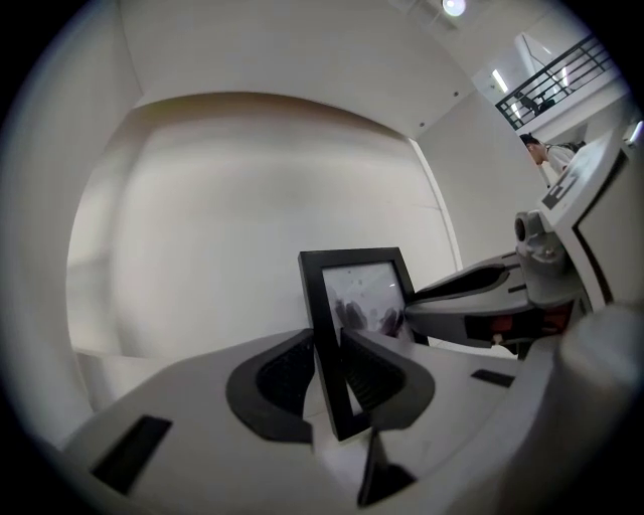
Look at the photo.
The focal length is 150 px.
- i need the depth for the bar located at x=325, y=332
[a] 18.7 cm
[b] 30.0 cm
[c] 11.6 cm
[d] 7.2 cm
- c
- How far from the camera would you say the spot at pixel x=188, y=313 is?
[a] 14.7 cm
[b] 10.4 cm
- a
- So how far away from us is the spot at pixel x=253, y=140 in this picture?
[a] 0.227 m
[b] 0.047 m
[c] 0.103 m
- a
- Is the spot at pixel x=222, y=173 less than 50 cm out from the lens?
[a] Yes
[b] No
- a
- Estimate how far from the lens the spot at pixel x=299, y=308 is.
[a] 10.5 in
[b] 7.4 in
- b
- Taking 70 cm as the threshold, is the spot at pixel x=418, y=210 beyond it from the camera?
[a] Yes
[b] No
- b
